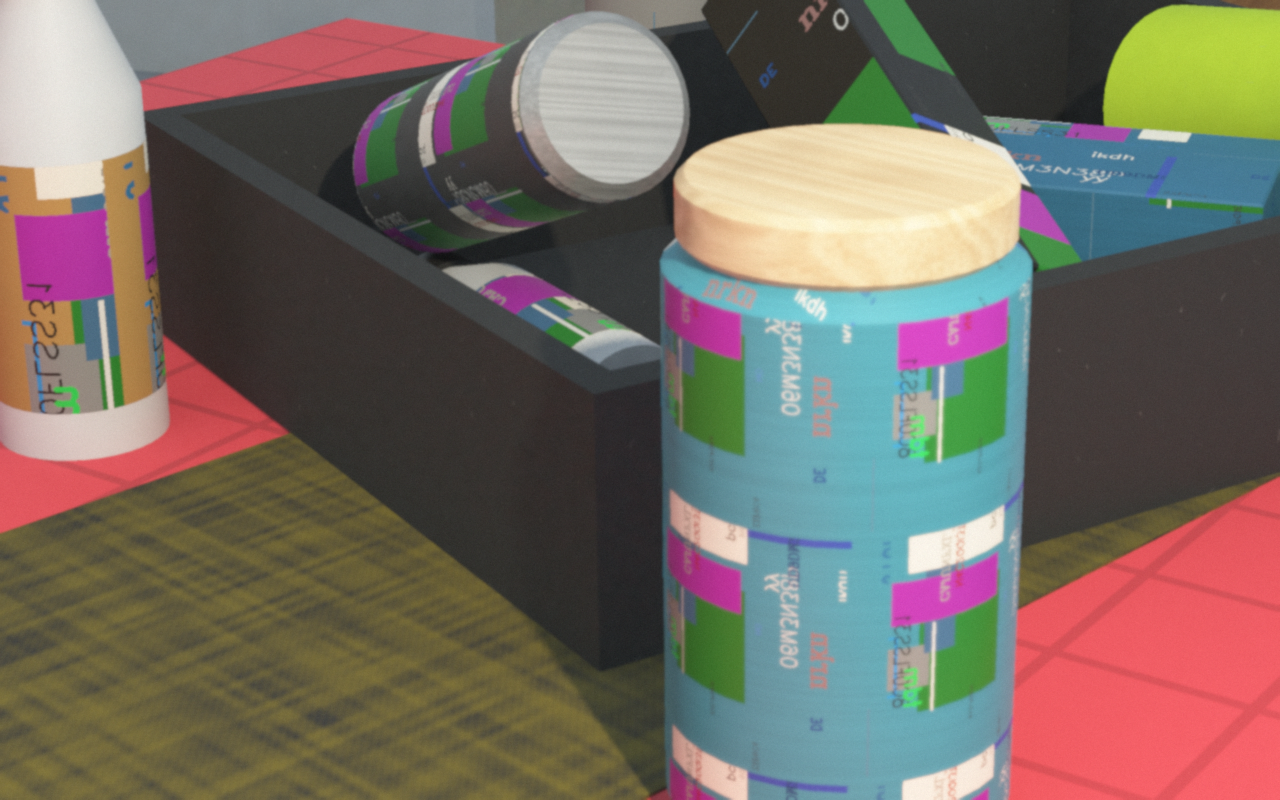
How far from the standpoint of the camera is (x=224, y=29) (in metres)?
4.525

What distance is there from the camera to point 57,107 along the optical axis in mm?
761

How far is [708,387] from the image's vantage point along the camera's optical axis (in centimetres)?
54.2

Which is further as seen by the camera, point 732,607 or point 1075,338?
point 1075,338

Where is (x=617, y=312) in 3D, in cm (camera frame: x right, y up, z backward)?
(-0.8, 3.0, -90.3)

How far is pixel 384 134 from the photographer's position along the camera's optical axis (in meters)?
0.819

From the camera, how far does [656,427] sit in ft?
2.139

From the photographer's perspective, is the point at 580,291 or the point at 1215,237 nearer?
the point at 1215,237

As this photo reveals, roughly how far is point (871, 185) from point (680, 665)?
0.114 m

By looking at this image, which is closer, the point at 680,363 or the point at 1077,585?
the point at 680,363

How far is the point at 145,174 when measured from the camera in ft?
2.597

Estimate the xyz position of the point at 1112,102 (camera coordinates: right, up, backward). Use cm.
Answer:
(16.2, 10.2, -91.1)

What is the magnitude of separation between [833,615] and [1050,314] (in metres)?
0.190

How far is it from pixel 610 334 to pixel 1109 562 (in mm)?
155

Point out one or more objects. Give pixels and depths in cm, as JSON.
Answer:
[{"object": "can", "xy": [524, 135], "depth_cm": 73.0}]

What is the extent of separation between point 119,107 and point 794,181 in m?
0.296

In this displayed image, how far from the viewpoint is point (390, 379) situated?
29.20 inches

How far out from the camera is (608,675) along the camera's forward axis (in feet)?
2.183
